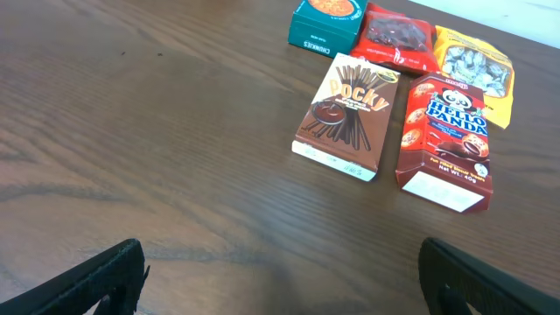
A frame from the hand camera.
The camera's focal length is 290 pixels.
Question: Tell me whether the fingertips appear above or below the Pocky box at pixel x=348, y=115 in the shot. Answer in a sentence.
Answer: In the shot, the fingertips are below the Pocky box at pixel x=348, y=115.

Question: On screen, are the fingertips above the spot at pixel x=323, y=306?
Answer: Yes.

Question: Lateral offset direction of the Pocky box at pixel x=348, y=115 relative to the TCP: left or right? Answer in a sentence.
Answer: To reach the Pocky box at pixel x=348, y=115, the hand has to go right.

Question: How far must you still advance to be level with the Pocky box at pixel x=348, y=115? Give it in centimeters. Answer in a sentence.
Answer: Along where the gripper points, the separation between its tips and the Pocky box at pixel x=348, y=115 is 18.5 cm.

